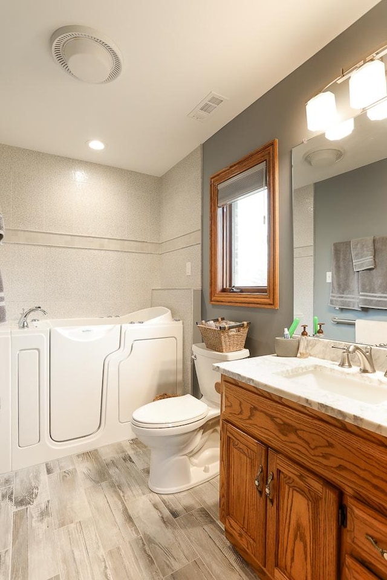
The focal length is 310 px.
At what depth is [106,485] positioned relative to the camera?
5.84ft

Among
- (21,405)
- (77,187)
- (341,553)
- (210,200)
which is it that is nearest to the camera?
(341,553)

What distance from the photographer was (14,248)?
2635 mm

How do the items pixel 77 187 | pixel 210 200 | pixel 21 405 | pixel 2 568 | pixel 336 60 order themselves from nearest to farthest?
1. pixel 2 568
2. pixel 336 60
3. pixel 21 405
4. pixel 210 200
5. pixel 77 187

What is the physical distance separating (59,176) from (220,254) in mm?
1698

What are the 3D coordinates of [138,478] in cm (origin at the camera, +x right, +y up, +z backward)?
(-34, -114, -185)

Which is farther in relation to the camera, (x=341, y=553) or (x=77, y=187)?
(x=77, y=187)

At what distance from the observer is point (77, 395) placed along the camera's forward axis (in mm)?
2188

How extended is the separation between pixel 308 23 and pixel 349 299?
4.26ft

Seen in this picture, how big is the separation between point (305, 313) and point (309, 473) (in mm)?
831

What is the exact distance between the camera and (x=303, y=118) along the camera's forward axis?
1651 millimetres

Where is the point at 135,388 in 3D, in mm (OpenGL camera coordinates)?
(-454, -772, -2402)

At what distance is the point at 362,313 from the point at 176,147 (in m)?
2.09

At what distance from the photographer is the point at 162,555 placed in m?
1.31

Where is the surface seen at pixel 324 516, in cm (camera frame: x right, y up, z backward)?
(38, -66, -88)

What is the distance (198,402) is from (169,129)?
200 centimetres

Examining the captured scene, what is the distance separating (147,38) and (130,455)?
2489mm

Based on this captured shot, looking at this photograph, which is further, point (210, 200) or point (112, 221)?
point (112, 221)

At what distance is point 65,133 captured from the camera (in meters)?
2.42

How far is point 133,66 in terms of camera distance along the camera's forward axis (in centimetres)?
171

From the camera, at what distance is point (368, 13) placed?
135 cm

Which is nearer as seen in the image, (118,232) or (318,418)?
(318,418)

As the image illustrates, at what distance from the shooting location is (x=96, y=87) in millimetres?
1863
